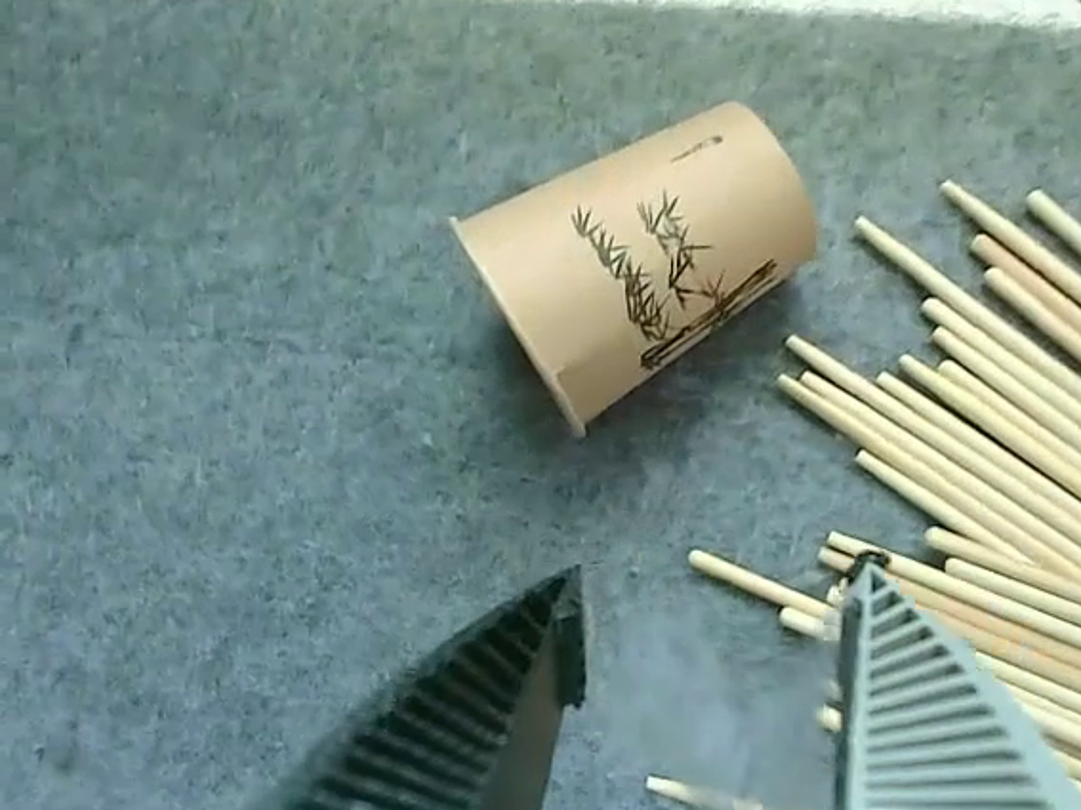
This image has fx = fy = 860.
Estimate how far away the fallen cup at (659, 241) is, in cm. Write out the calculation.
True size ≈ 9.1 cm
Opposite edges: (513, 329), (791, 163)
Apparent size = √((791 − 513)² + (329 − 163)²) = 324 px
Depth = focal length × true size / apparent size = 860 × 9.1 / 324 = 24.2 cm
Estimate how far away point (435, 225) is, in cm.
30.7
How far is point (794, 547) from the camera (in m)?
0.259
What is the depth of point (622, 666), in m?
0.265
